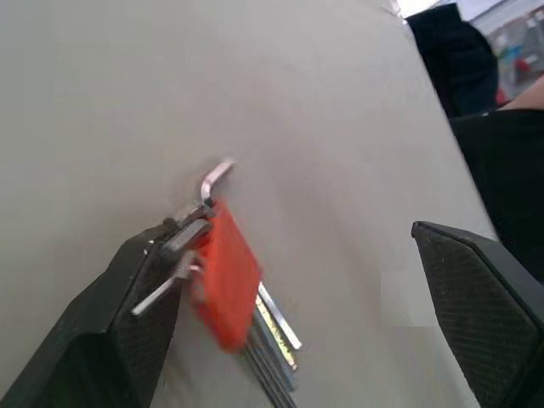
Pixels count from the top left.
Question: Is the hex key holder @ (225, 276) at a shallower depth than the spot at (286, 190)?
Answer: Yep

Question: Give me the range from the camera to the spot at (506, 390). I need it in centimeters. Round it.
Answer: The camera is 6 cm from the spot at (506, 390).

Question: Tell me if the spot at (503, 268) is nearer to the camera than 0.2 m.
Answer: Yep

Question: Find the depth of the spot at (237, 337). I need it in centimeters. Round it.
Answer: Its depth is about 8 cm.

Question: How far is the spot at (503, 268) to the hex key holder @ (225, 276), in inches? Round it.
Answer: approx 2 in

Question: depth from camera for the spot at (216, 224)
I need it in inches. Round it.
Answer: 4 in, roughly.

